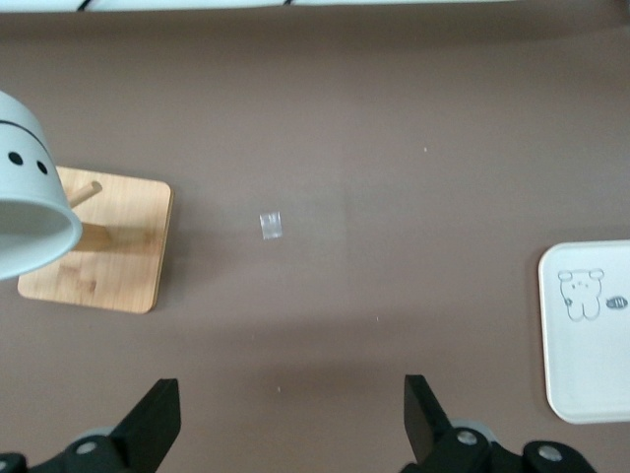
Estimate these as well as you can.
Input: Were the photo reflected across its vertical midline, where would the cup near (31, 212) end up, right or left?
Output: right
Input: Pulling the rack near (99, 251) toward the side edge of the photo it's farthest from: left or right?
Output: right
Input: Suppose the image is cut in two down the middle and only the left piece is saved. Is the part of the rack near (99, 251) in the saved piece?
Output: yes
